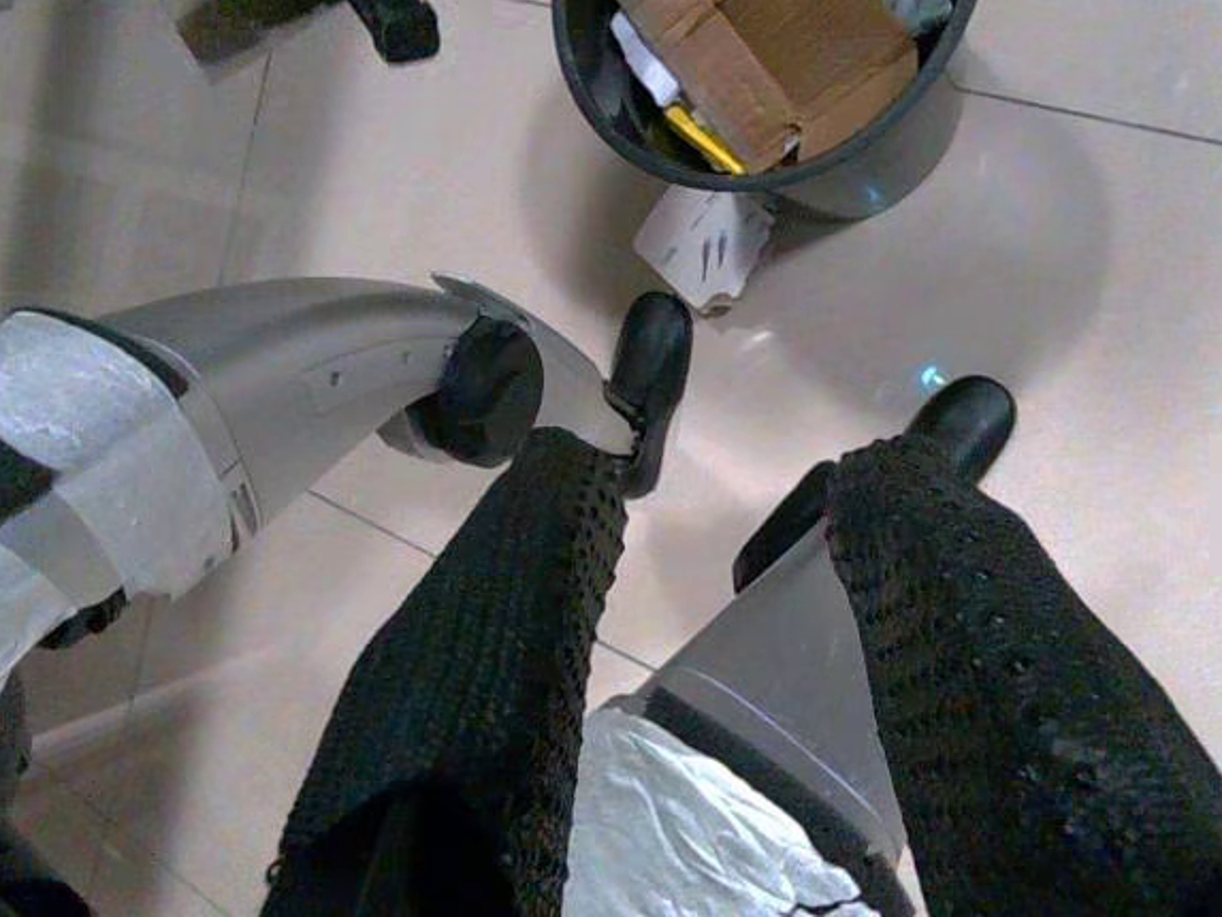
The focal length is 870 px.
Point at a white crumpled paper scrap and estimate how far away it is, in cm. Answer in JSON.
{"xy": [702, 242], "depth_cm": 67.7}
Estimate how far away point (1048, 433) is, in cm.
62.8
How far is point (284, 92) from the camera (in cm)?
89.0
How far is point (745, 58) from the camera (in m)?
0.535
